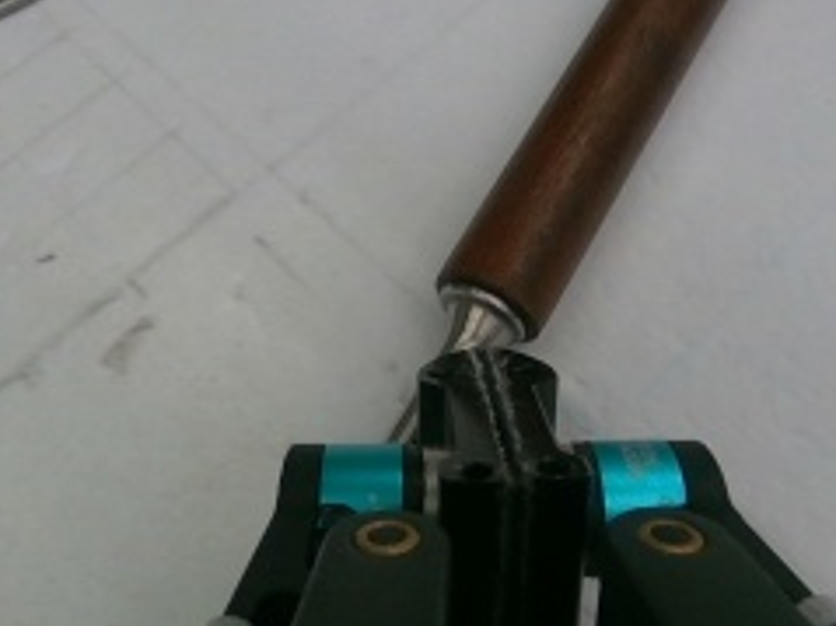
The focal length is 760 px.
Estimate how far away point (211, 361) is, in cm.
12.3
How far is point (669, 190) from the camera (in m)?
0.13
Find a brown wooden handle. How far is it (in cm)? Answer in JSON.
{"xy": [522, 243], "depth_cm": 10.5}
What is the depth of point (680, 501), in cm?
7.8
